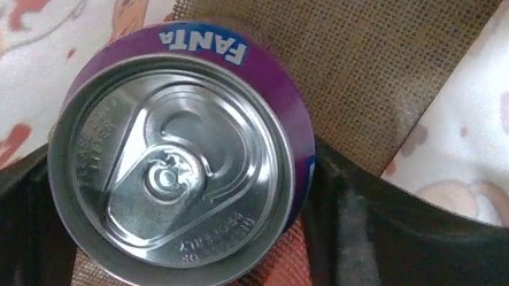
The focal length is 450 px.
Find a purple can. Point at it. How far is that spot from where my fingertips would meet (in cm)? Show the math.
Where the fingertips would meet: pixel (203, 135), depth ≈ 14.9 cm
Purple can: pixel (183, 141), depth ≈ 9.9 cm
Forward = object depth − fingertip depth = 9.9 − 14.9 = -5.0 cm
Right of the fingertips ≈ -0.3 cm
Down from the fingertips ≈ -0.4 cm
Distance = √(forward² + right² + down²) = √((-5.0)² + (-0.3)² + (-0.4)²) = 5.0 cm
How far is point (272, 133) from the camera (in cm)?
9.6
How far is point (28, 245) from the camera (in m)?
0.088
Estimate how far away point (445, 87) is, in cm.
17.5
